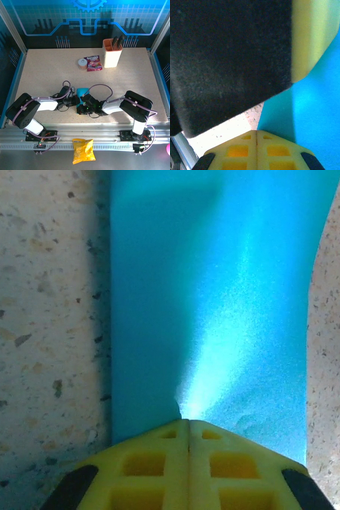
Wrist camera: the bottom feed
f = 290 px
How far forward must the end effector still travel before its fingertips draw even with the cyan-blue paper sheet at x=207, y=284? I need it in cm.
Roughly 2.3 cm.
